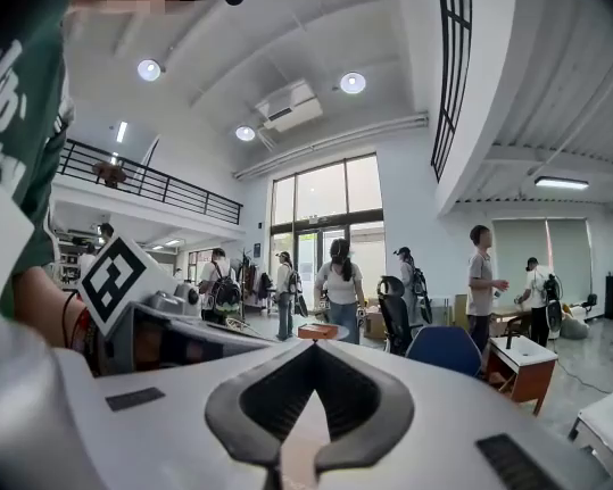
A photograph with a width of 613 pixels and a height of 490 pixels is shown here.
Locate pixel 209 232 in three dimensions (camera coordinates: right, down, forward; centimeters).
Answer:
(-282.7, -38.6, 470.8)

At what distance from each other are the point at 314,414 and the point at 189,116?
6.77m

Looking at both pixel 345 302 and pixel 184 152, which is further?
pixel 184 152

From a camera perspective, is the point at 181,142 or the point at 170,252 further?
the point at 170,252

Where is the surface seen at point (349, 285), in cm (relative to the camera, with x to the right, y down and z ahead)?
(40.6, 38.6, 155.3)

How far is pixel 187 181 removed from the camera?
4.27 m

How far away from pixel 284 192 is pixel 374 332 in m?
4.61

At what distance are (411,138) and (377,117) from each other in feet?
3.25

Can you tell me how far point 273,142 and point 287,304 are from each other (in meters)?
4.78

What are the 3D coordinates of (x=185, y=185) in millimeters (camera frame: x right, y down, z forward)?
(-3409, -1695, 4250)

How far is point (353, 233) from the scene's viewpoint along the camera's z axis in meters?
4.19

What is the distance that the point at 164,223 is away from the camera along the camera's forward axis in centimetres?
362.7

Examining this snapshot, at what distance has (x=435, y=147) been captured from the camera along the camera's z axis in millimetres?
2638

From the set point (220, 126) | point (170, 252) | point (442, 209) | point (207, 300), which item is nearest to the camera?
point (207, 300)

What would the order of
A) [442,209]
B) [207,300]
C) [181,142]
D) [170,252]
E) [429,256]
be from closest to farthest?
[207,300] → [442,209] → [429,256] → [181,142] → [170,252]

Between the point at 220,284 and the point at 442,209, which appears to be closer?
the point at 220,284

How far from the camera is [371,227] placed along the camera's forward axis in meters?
3.96

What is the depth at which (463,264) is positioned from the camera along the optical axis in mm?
2556

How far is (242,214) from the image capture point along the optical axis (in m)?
5.81

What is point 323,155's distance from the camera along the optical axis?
449.5cm

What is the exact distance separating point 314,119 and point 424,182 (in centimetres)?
340.9

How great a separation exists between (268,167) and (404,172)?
12.833ft

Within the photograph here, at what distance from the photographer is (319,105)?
11.299ft
